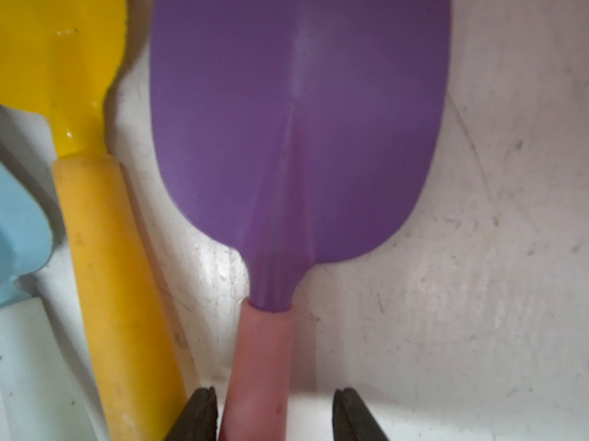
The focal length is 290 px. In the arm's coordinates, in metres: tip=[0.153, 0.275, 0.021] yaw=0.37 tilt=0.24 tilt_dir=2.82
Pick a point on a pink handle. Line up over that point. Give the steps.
Pink handle: at (257, 386)
Where the gripper would land: (283, 406)
Gap right in the image ≈ -0.006 m
Gap up in the image ≈ 0.015 m
Image right, in the arm's axes = (cos(yaw), sin(yaw)) = (cos(0.37), sin(0.37)) = (0.932, 0.362)
Image up, in the arm's axes = (-sin(yaw), cos(yaw)) = (-0.362, 0.932)
Move = gap right · image right + gap up · image up = -0.006 · (0.932, 0.362) + 0.015 · (-0.362, 0.932) = (-0.011, 0.012) m
Target = tip + move = (0.153, 0.275) + (-0.011, 0.012) = (0.142, 0.287) m
Distance to move = √((-0.011)² + 0.012²) = 0.016 m
Already lined up (within 0.02 m)? 0.016 < 0.02, so yes
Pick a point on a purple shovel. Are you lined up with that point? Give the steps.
Purple shovel: at (297, 116)
Where the gripper would land: (283, 406)
Gap right in the image ≈ 0.002 m
Gap up in the image ≈ 0.083 m
Image right, in the arm's axes = (cos(yaw), sin(yaw)) = (cos(0.37), sin(0.37)) = (0.932, 0.362)
Image up, in the arm's axes = (-sin(yaw), cos(yaw)) = (-0.362, 0.932)
Move = gap right · image right + gap up · image up = 0.002 · (0.932, 0.362) + 0.083 · (-0.362, 0.932) = (-0.028, 0.078) m
Target = tip + move = (0.153, 0.275) + (-0.028, 0.078) = (0.125, 0.353) m
Distance to move = √((-0.028)² + 0.078²) = 0.083 m
Lined up (within 0.02 m)? 0.083 ≥ 0.02, so no
